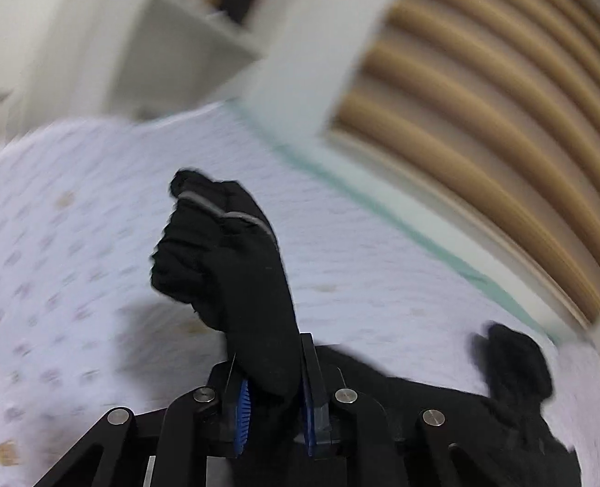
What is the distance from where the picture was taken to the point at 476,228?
0.79 meters

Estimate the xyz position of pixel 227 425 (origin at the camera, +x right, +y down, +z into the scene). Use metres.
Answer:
(-0.020, 0.051, 0.066)

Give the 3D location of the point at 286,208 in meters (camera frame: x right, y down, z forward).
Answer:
(-0.026, -0.070, 0.561)

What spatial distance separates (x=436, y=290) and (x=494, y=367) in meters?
0.25

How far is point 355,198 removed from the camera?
850 millimetres

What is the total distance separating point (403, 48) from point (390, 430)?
37.76 inches

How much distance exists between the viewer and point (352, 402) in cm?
7.3

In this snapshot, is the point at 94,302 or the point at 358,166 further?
the point at 358,166

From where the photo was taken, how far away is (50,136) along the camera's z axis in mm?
307

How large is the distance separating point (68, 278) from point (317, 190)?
62.3cm

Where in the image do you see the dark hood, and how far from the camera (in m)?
(516,365), 0.410 m

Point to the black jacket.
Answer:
[401, 416]

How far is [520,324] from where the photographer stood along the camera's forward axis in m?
0.70

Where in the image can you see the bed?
(30, 282)

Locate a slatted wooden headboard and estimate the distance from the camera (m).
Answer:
(492, 87), 0.657 m

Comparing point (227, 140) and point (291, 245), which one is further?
point (227, 140)

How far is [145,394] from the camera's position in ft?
0.54

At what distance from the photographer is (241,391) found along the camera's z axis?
0.08m

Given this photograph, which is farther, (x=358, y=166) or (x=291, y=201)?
(x=358, y=166)

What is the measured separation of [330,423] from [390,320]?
1.313 ft

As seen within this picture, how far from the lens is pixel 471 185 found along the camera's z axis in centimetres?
76.1
